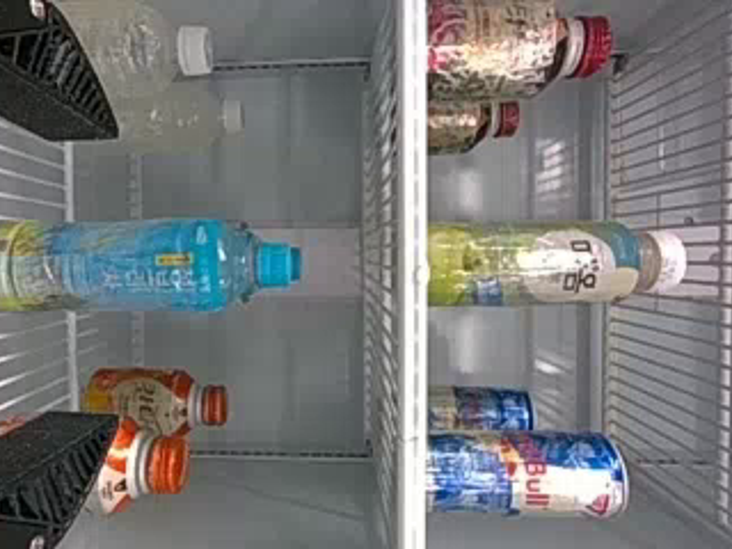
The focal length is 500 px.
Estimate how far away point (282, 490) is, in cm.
51.9
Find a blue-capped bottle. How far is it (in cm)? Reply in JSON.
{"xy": [161, 264], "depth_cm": 32.2}
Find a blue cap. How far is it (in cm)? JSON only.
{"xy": [275, 255], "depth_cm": 33.5}
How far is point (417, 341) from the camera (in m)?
0.267
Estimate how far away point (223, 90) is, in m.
0.609
